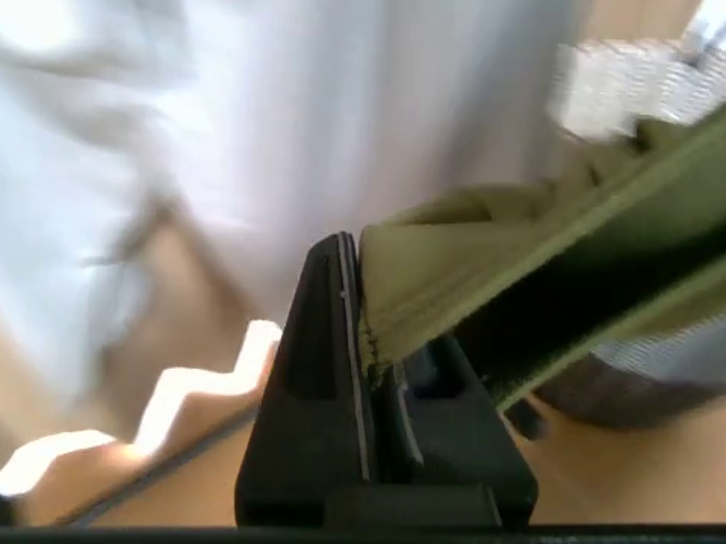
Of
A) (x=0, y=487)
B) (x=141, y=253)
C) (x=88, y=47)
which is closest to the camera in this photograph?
(x=88, y=47)

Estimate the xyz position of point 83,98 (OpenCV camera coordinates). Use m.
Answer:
(-0.187, -0.116, 0.315)

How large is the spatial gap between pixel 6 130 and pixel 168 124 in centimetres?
15.6

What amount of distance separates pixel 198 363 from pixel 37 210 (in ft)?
1.421

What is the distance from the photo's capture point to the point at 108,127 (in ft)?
1.114

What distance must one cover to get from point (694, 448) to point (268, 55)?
33.38 inches

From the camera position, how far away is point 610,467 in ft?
2.514

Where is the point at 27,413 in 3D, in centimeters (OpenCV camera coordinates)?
(-49.4, 20.9, 68.6)

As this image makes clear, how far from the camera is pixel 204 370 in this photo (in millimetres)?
809

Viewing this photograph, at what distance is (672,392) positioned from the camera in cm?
71.9

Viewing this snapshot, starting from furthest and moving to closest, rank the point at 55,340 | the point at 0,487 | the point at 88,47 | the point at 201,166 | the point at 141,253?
the point at 0,487, the point at 141,253, the point at 55,340, the point at 201,166, the point at 88,47

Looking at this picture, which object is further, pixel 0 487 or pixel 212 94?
pixel 0 487

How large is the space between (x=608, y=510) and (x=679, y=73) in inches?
24.24

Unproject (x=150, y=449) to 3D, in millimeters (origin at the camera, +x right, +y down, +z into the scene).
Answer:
(-341, 285, 767)

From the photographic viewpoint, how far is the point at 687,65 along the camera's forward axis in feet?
2.317

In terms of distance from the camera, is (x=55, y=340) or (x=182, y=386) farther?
(x=182, y=386)

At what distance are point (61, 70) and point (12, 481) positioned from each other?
28.24 inches

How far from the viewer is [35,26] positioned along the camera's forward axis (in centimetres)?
27.0

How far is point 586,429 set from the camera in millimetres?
803

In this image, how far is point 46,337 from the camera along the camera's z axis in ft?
1.525

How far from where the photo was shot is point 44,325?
46.0 centimetres

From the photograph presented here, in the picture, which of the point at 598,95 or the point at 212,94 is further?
the point at 598,95

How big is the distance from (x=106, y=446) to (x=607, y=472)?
77.2 cm
